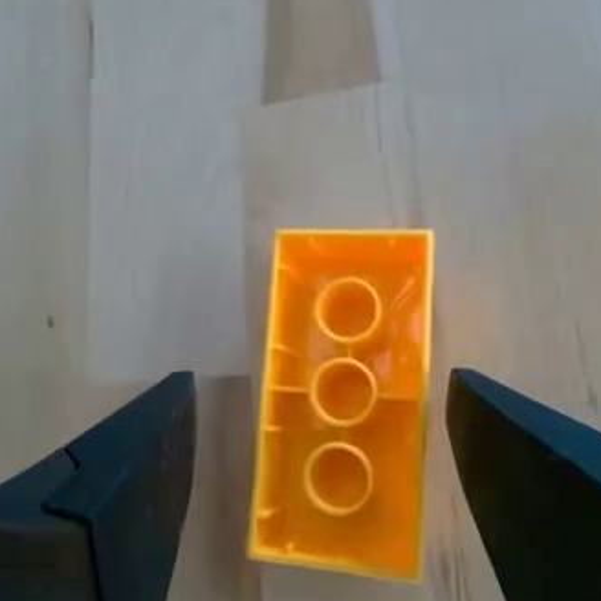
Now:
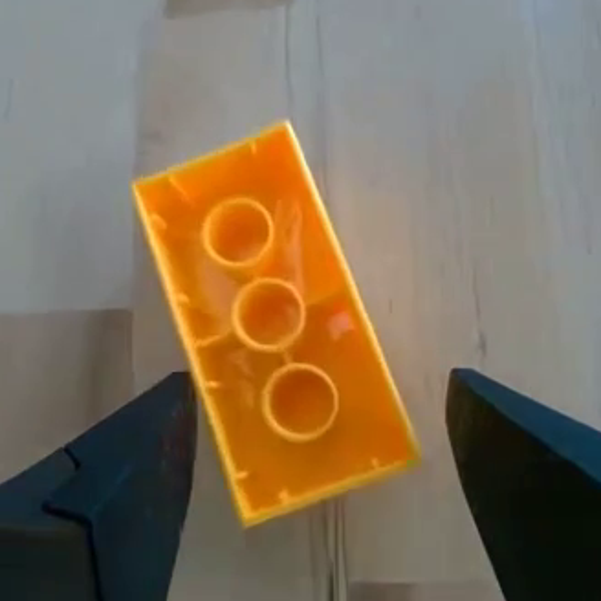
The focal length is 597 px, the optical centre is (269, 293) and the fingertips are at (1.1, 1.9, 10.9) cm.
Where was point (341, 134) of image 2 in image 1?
[435, 212]
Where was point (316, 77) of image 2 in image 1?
[407, 153]
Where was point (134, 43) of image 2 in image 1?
[234, 130]
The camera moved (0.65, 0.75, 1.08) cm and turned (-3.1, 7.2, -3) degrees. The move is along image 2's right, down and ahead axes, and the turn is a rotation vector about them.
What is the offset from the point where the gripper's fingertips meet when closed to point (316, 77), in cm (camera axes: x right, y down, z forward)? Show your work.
Match in image 1: (407, 153)
Lens distortion: small
With the camera's turn undone = (407, 153) rotated by (3.1, -7.2, 3) degrees = (339, 127)
Parallax in y = 127 − 77 = 50 px
Pixels from centre = 127 − 293 = -166 px
Depth = (focal length × move down − pixels from centre × move ahead) / parallax = (597 × 0.75 − (-166) × 1.08) / 50 = (447.75 − (-179.28)) / 50 = 627.03 / 50 = 12.5 cm
Right of the camera = (x − centre x) × depth / focal length = (316 − 269) × 12.5 / 597 = 1.0 cm
Down from the camera = (y − centre y) × depth / focal length = (77 − 293) × 12.5 / 597 = -4.5 cm
Offset = (right, down, depth) − fingertips = (1.0, -4.5, 12.5) − (1.1, 1.9, 10.9) = (-0.1, -6.4, 1.6) cm
Would closing now pinch that exact spot? no
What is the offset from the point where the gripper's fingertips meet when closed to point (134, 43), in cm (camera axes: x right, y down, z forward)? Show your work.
Match in image 1: (234, 130)
Lens distortion: small
With the camera's turn undone = (234, 130) rotated by (3.1, -7.2, 3) degrees = (166, 88)
Parallax in y = 88 − 43 = 45 px
Pixels from centre = 88 − 293 = -205 px
Depth = (focal length × move down − pixels from centre × move ahead) / parallax = (597 × 0.75 − (-205) × 1.08) / 45 = (447.75 − (-221.4)) / 45 = 669.15 / 45 = 14.9 cm
Right of the camera = (x − centre x) × depth / focal length = (134 − 269) × 14.9 / 597 = -3.4 cm
Down from the camera = (y − centre y) × depth / focal length = (43 − 293) × 14.9 / 597 = -6.2 cm
Offset = (right, down, depth) − fingertips = (-3.4, -6.2, 14.9) − (1.1, 1.9, 10.9) = (-4.5, -8.1, 4.0) cm
Would closing now pinch that exact spot? no
